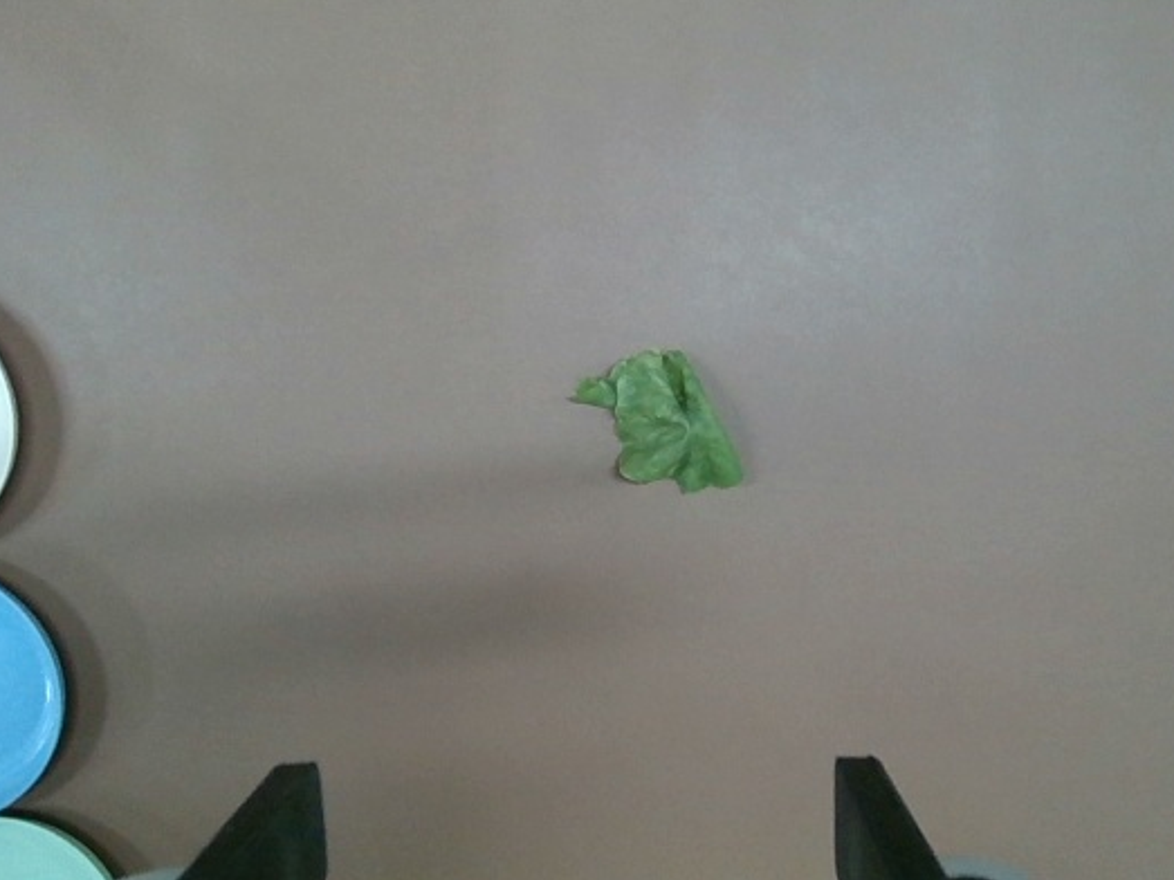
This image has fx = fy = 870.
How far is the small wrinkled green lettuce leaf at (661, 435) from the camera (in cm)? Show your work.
Actual size ~ 10.5 cm
Edge pixels: (622, 362), (691, 490)
Apparent size = sqrt((691 - 622)**2 + (490 - 362)**2) = 145 px
Distance from the camera = focal length * actual size / apparent size = 870 * 10.5 / 145 = 63.0 cm
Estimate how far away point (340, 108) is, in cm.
59.9
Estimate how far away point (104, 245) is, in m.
0.61
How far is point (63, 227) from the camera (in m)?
0.61
